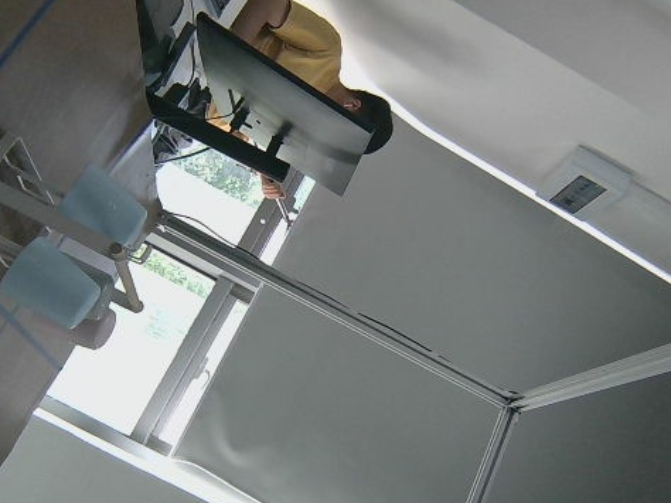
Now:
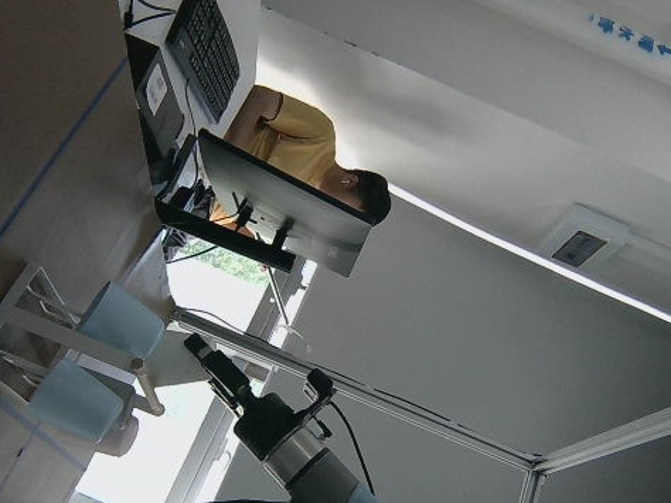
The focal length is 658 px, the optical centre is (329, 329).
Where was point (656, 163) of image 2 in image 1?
[667, 109]
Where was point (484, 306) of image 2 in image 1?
[476, 245]
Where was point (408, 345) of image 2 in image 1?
[396, 277]
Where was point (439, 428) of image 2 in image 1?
[420, 358]
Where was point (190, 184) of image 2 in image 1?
[185, 82]
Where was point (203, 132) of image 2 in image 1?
[202, 16]
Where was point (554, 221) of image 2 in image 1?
[557, 163]
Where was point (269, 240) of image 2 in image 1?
[263, 146]
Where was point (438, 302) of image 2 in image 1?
[430, 237]
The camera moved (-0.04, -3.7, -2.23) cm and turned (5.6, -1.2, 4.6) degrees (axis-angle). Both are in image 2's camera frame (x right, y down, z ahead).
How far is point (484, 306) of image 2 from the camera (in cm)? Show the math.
In image 1: (476, 245)
Lens distortion: small
Corrected for the turn = (476, 245) rotated by (-5.6, 1.2, -4.6) degrees = (485, 297)
Shift in y = 297 - 306 = -9 px, too small to triangulate
Depth ≈ 298.1 cm
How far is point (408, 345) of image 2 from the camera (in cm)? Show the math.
In image 1: (396, 277)
Lens distortion: small
Corrected for the turn = (396, 277) rotated by (-5.6, 1.2, -4.6) degrees = (408, 336)
Shift in y = 336 - 345 = -9 px, too small to triangulate
Depth ≈ 290.5 cm
